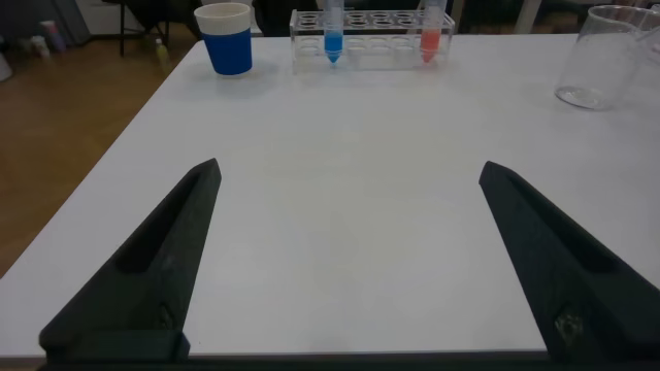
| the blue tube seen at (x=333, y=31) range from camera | 48 cm |
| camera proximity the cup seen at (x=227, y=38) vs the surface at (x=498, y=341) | the surface at (x=498, y=341) |
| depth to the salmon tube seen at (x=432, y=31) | 48 cm |
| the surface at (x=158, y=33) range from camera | 274 cm |
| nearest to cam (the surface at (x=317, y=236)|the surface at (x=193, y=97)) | the surface at (x=317, y=236) |
